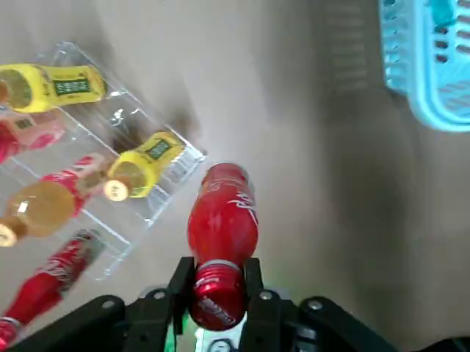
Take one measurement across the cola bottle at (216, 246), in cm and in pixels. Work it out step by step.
True size: about 4.1 cm
Edges: (189, 246), (255, 246)
Size in the image = 255 - 189 = 66 px
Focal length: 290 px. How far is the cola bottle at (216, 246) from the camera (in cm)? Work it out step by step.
Distance = focal length * true size / size in the image = 290 * 4.1 / 66 = 18.0 cm
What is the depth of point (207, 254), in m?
0.164
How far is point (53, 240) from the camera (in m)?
0.659
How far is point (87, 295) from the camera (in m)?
0.715
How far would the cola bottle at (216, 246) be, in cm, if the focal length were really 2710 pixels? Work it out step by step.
Distance = focal length * true size / size in the image = 2710 * 4.1 / 66 = 168.3 cm
